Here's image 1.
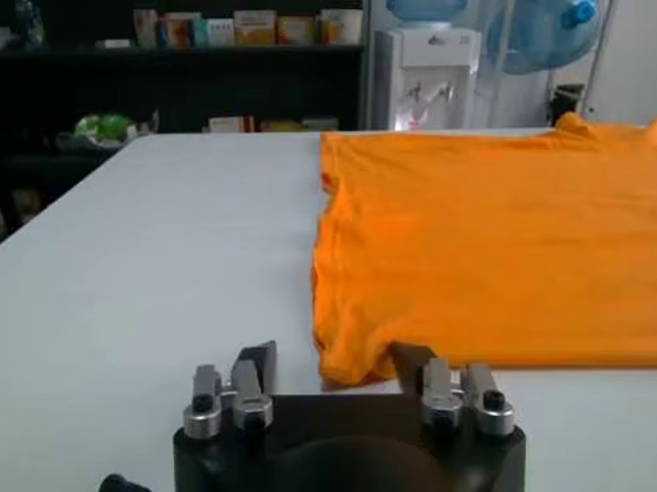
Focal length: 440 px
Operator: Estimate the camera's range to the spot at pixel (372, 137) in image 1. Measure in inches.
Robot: It's 21.0 inches away.
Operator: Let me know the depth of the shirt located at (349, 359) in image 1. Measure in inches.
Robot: The camera is 8.4 inches from the shirt located at (349, 359) in image 1.
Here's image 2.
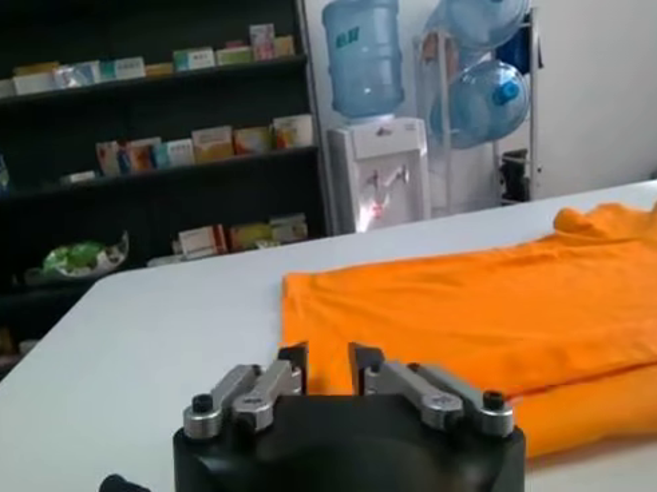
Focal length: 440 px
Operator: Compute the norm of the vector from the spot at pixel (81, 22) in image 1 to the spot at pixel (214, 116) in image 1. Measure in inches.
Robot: Just about 24.0 inches.
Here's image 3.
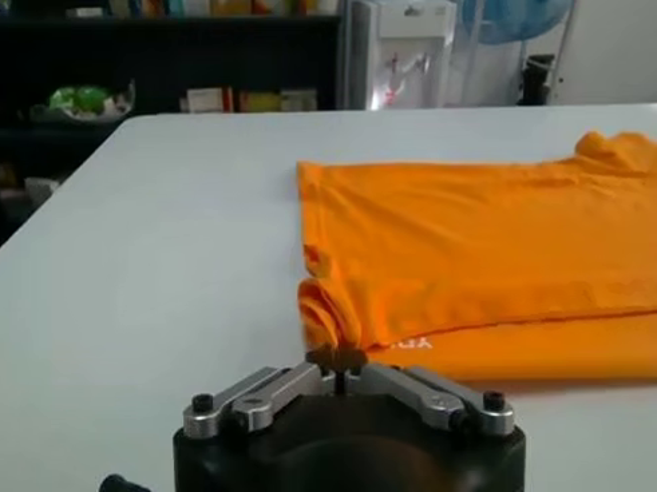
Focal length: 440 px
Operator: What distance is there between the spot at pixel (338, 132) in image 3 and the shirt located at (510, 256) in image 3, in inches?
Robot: Approximately 12.6 inches.
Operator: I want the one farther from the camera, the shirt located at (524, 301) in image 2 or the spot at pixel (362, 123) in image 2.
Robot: Farther: the spot at pixel (362, 123) in image 2
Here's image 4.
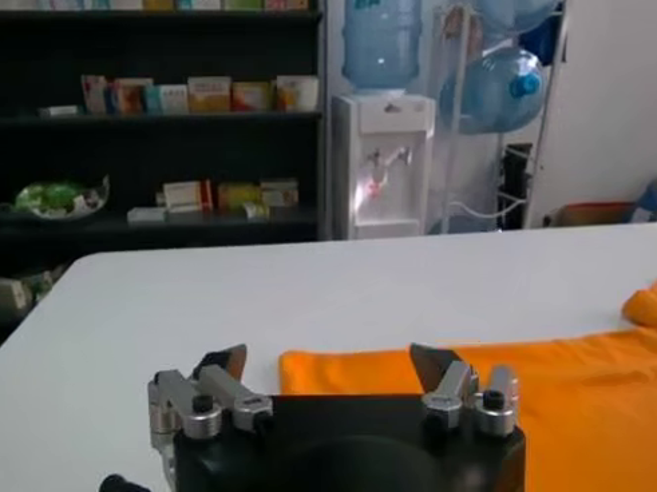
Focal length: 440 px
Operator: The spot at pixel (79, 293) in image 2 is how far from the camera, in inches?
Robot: Around 61.1 inches.
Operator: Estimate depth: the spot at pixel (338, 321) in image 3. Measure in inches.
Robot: It's about 10.9 inches away.
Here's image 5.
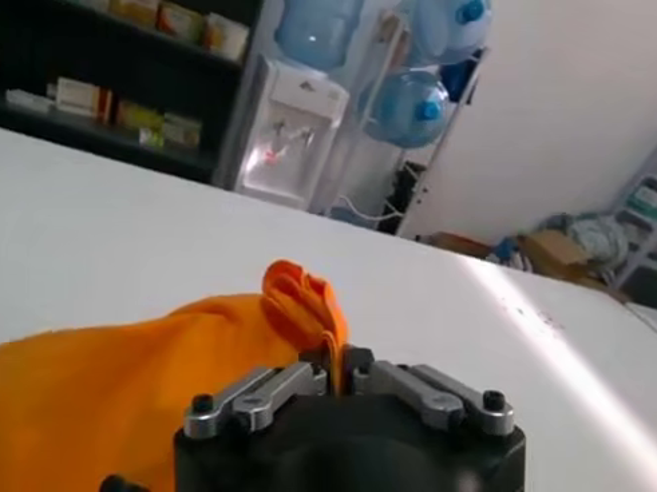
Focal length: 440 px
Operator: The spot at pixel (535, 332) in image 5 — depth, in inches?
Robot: The spot at pixel (535, 332) in image 5 sits about 24.2 inches away.
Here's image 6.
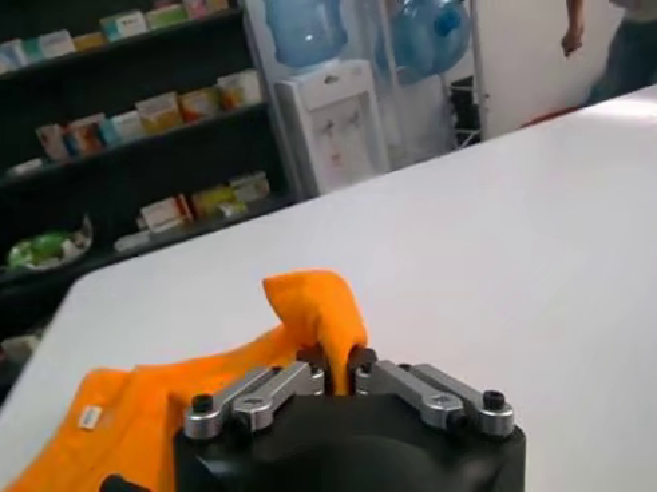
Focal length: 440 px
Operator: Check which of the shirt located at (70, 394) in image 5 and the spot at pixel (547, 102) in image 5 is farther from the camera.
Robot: Looks like the spot at pixel (547, 102) in image 5.
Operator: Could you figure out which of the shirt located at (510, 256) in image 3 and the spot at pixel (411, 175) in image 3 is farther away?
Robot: The spot at pixel (411, 175) in image 3 sits farther back.
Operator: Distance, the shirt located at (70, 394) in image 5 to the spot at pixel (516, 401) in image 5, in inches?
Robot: They're about 16.1 inches apart.
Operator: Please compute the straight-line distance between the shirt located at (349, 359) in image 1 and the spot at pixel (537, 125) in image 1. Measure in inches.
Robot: Estimated: 80.1 inches.
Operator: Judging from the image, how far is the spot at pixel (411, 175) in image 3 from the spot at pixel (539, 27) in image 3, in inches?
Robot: About 54.1 inches, straight-line.
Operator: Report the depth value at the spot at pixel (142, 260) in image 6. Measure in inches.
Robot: Estimated at 24.7 inches.
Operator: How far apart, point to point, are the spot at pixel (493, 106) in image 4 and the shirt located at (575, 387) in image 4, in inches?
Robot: roughly 52.7 inches
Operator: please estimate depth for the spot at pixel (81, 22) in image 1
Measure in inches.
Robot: Estimated at 66.1 inches.
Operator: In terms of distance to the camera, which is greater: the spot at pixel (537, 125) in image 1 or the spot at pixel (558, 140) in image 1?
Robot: The more distant is the spot at pixel (537, 125) in image 1.
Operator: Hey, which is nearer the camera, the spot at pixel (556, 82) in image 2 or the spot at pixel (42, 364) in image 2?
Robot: The spot at pixel (42, 364) in image 2 is closest.
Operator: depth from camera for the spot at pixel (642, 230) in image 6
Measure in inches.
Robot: 15.6 inches, roughly.
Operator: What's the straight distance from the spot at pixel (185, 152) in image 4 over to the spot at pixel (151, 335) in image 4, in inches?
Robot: ~58.0 inches
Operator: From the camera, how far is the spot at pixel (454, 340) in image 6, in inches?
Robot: The camera is 13.0 inches from the spot at pixel (454, 340) in image 6.
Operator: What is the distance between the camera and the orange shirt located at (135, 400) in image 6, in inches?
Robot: I'd estimate 12.3 inches.
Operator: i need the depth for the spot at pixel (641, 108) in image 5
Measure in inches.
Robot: Roughly 87.3 inches.
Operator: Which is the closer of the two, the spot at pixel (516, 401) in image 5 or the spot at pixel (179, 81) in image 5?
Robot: The spot at pixel (516, 401) in image 5 is closer to the camera.
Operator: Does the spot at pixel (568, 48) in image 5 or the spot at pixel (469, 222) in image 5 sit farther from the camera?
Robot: The spot at pixel (469, 222) in image 5 is further.
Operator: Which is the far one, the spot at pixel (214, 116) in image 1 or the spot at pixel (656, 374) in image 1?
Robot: That would be the spot at pixel (214, 116) in image 1.
